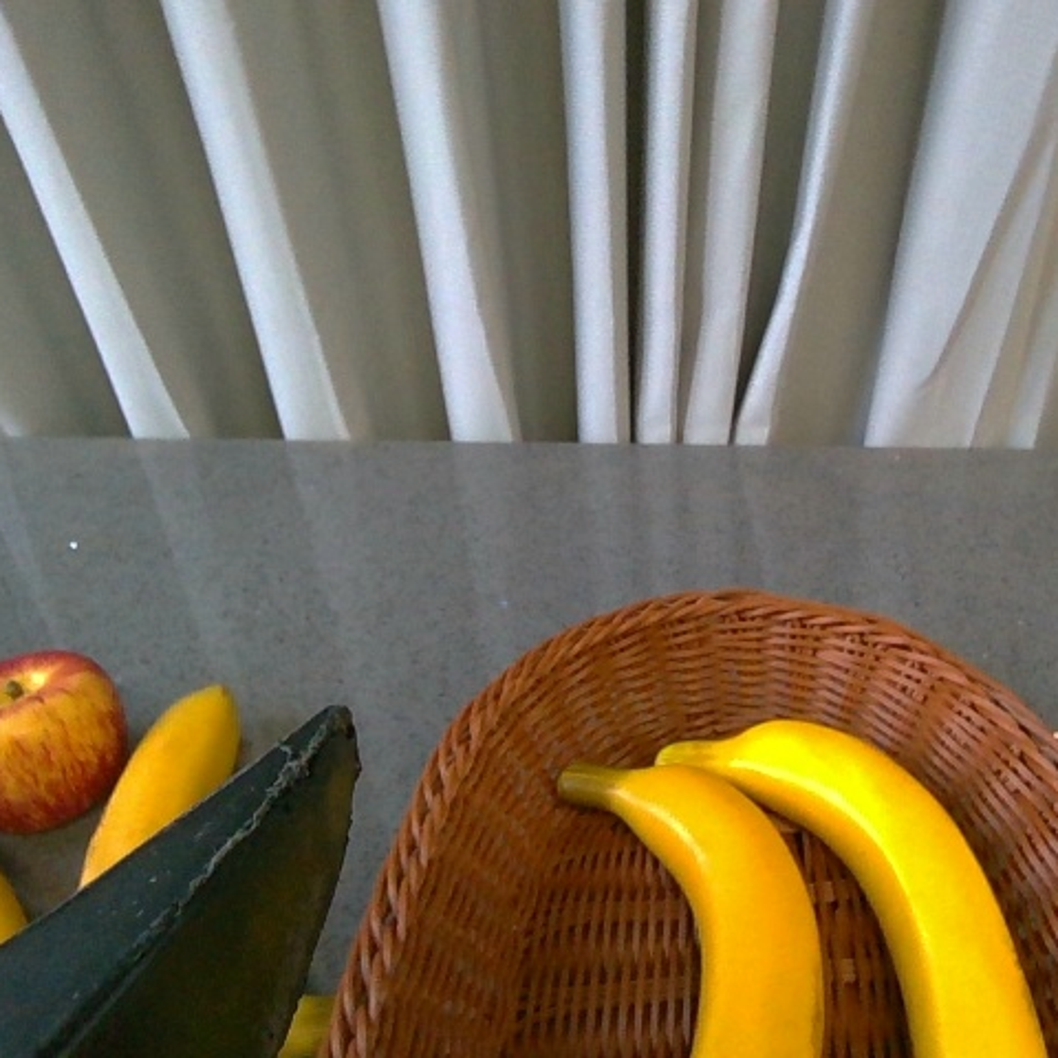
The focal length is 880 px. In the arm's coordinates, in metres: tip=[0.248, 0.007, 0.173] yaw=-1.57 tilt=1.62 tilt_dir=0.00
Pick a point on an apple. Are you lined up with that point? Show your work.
Apple: pixel (34, 726)
Going straight down, the gripper lands: below the picture
Gap right in the picture ≈ -0.264 m
Gap up in the picture ≈ 0.203 m
Picture right, in the arm's axes = (cos(yaw), sin(yaw)) = (cos(-1.57), sin(-1.57)) = (0.001, -1.000)
Picture up, in the arm's axes = (-sin(yaw), cos(yaw)) = (1.000, 0.001)
Move = gap right * picture right + gap up * picture up = -0.264 * (0.001, -1.000) + 0.203 * (1.000, 0.001) = (0.203, 0.264) m
Goal = tip + move = (0.248, 0.007) + (0.203, 0.264) = (0.451, 0.271) m
Length of the move = sqrt(0.203^2 + 0.264^2) = 0.333 m
Lined up (within 0.02 m)? 0.333 >= 0.02, so no
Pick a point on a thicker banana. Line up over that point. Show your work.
Thicker banana: pixel (186, 759)
Going straight down, the gripper lands: below the picture
Gap right in the picture ≈ -0.205 m
Gap up in the picture ≈ 0.202 m
Picture right, in the arm's axes = (cos(yaw), sin(yaw)) = (cos(-1.57), sin(-1.57)) = (0.001, -1.000)
Picture up, in the arm's axes = (-sin(yaw), cos(yaw)) = (1.000, 0.001)
Move = gap right * picture right + gap up * picture up = -0.205 * (0.001, -1.000) + 0.202 * (1.000, 0.001) = (0.202, 0.205) m
Goal = tip + move = (0.248, 0.007) + (0.202, 0.205) = (0.450, 0.212) m
Length of the move = sqrt(0.202^2 + 0.205^2) = 0.288 m
Already lined up (within 0.02 m)? 0.288 >= 0.02, so no
